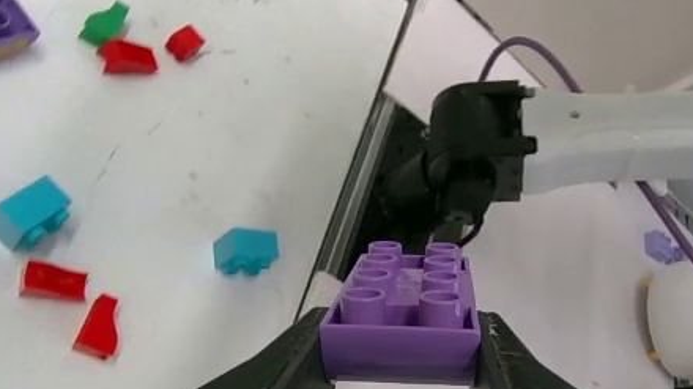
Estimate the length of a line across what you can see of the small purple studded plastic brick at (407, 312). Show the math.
Real span ≈ 3.2 cm
Endpoints: (330, 309), (476, 315)
Span in pixels = √((476 − 330)² + (315 − 309)²) = 146 px
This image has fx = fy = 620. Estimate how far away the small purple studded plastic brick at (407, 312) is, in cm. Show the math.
Distance from the camera = focal length × real span ÷ span in pixels = 620 × 3.2 ÷ 146 = 13.6 cm
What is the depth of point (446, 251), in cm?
16.3
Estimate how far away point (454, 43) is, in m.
0.680
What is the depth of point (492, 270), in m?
0.607
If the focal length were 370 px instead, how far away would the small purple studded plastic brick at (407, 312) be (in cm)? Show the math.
Distance from the camera = focal length × real span ÷ span in pixels = 370 × 3.2 ÷ 146 = 8.1 cm
